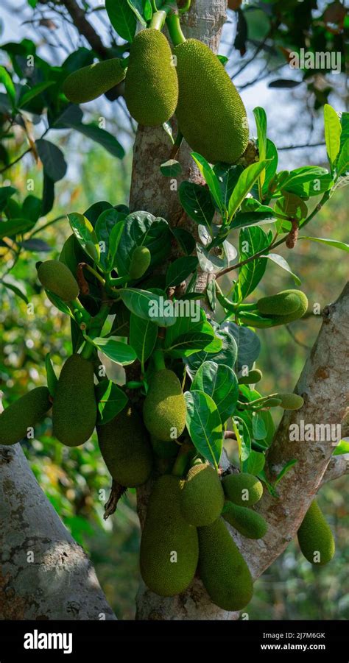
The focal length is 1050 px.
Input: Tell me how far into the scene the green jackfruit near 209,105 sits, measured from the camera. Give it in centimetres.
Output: ~182.3 centimetres
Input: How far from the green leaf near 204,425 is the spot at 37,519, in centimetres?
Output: ~39.9 centimetres
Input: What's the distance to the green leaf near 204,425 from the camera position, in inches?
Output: ~74.7 inches
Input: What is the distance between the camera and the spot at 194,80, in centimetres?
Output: ~184.1 centimetres
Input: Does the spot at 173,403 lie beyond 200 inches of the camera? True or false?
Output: false
